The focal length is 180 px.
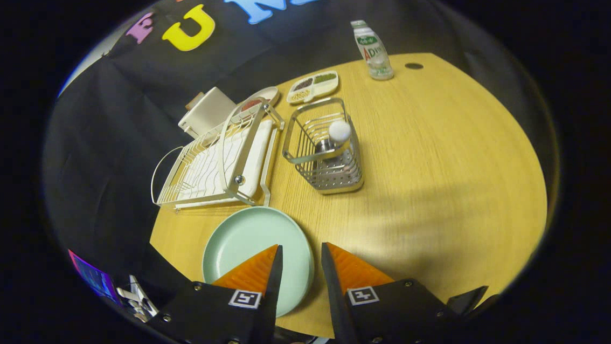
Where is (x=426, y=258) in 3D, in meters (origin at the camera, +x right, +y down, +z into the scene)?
(0.123, 0.098, 0.125)

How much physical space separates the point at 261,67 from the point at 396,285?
874 mm

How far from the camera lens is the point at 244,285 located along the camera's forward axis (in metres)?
0.073

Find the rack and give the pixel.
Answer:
[219,157]

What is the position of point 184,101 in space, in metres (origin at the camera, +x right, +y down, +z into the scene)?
(-0.699, -0.481, 0.765)

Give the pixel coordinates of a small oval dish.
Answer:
(262, 99)

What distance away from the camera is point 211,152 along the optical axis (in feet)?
1.650

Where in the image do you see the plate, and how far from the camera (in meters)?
(245, 238), 0.249 meters

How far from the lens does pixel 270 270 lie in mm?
93

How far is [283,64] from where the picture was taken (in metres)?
0.636

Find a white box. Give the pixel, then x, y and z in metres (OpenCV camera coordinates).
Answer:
[206,112], at (-0.345, -0.242, 0.519)

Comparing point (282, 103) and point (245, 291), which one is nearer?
point (245, 291)

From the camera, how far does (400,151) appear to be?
8.80 inches

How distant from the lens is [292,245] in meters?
0.206

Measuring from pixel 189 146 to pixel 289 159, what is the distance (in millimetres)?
533

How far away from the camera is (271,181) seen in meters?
0.314

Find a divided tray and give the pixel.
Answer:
(313, 86)

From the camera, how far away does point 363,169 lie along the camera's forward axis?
0.236 meters

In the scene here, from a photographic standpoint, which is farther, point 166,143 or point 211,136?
point 166,143

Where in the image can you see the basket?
(324, 149)

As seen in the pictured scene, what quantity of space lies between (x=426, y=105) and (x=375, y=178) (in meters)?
0.203

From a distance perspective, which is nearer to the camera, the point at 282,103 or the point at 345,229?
the point at 345,229

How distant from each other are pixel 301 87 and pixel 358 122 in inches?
11.68
